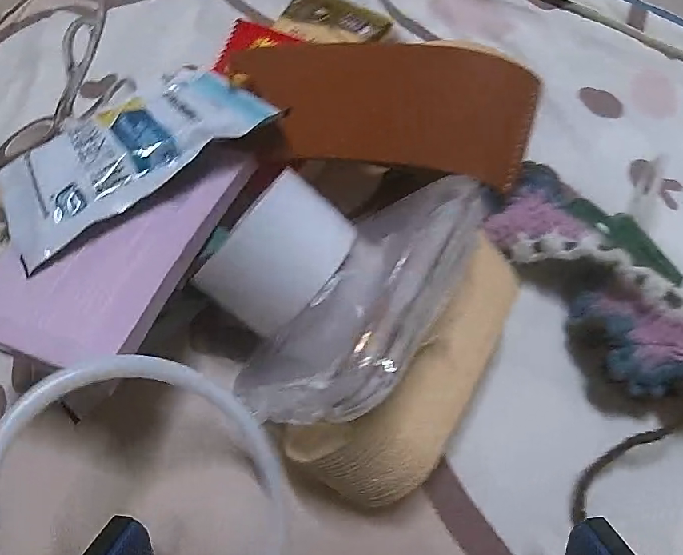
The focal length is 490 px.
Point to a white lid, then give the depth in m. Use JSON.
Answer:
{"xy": [282, 253], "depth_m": 0.131}

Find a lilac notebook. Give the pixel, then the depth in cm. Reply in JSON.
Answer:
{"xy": [101, 278], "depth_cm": 12.3}

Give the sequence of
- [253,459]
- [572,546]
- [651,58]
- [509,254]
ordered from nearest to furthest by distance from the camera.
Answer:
[572,546], [253,459], [509,254], [651,58]

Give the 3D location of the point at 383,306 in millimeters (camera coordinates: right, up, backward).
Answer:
(10, -7, -120)

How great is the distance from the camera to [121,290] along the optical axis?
121 millimetres

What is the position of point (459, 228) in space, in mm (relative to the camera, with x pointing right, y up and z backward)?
(30, 13, -125)

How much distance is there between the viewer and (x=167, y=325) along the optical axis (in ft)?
0.507

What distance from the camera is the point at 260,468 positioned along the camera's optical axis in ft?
0.390

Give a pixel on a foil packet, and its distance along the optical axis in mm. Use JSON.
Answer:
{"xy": [125, 150], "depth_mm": 143}

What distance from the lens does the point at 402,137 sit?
0.486ft

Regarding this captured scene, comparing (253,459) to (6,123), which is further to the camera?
(6,123)

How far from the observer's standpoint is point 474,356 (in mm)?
125

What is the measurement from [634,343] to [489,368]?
0.044 m

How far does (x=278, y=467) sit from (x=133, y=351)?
0.048 m

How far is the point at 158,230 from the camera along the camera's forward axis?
0.436ft

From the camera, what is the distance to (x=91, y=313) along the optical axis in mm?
117

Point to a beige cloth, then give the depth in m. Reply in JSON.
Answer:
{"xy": [405, 438], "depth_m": 0.113}

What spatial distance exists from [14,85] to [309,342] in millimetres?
296

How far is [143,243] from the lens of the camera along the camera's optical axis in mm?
130

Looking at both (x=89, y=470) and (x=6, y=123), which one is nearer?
(x=89, y=470)

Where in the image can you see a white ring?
(274,497)

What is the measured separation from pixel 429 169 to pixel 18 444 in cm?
15.5
